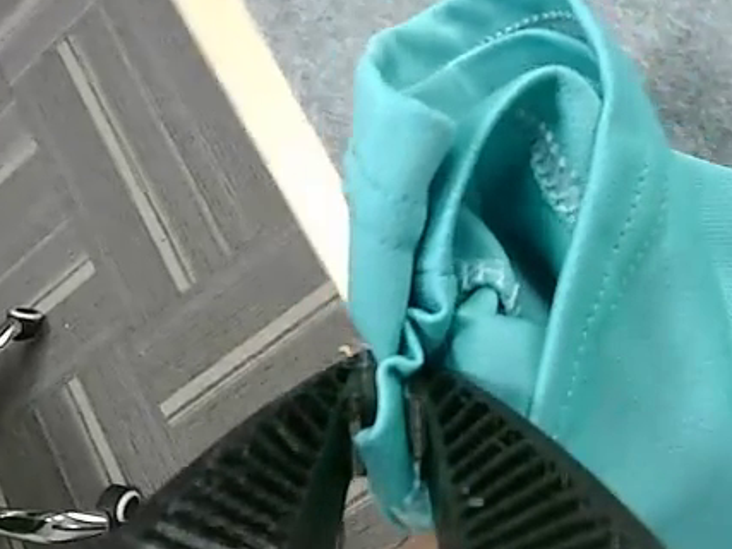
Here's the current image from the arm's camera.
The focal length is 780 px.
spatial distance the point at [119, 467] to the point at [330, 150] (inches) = 42
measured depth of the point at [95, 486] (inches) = 47
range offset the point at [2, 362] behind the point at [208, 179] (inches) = 7
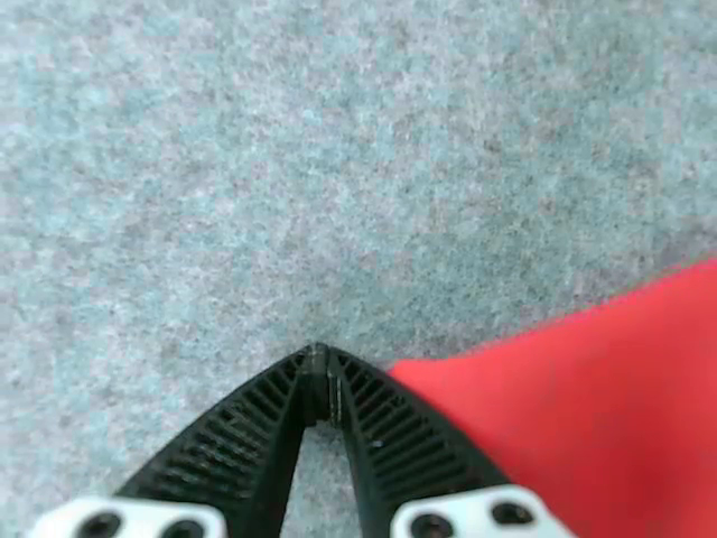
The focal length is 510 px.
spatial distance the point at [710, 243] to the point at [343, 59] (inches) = 4
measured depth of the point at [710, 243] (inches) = 5
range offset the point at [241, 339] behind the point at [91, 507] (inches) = 2
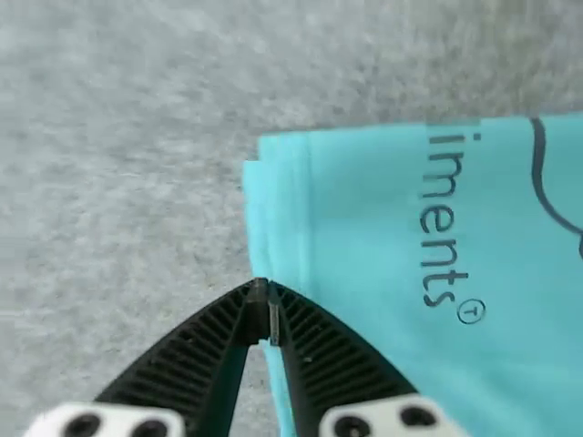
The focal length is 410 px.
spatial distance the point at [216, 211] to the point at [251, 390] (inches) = 3
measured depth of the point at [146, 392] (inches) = 3
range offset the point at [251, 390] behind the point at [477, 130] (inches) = 2
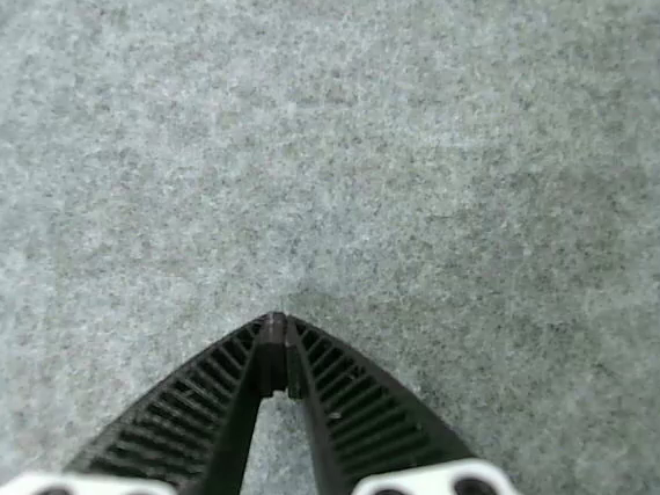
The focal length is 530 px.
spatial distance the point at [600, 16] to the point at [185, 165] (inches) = 4
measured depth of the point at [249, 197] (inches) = 5
